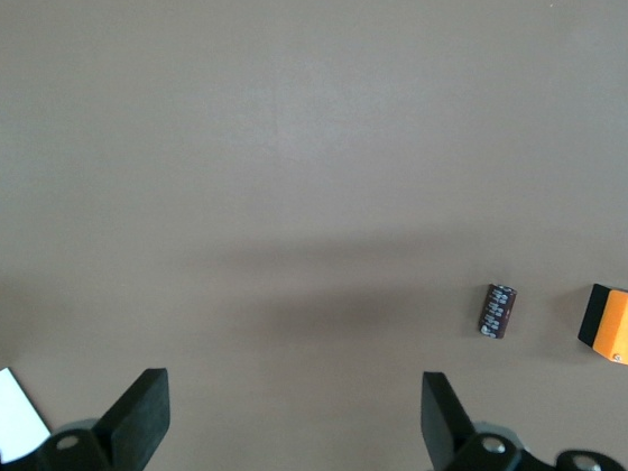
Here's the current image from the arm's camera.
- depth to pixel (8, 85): 20 inches.
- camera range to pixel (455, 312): 21 inches.
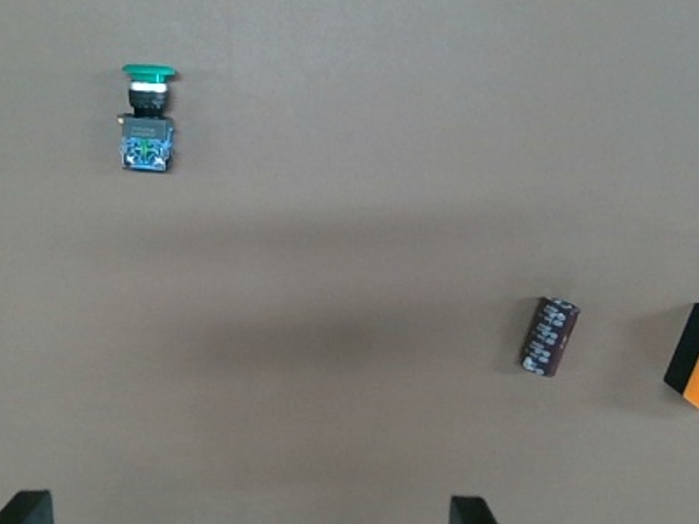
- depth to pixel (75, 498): 23 inches.
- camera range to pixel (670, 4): 21 inches.
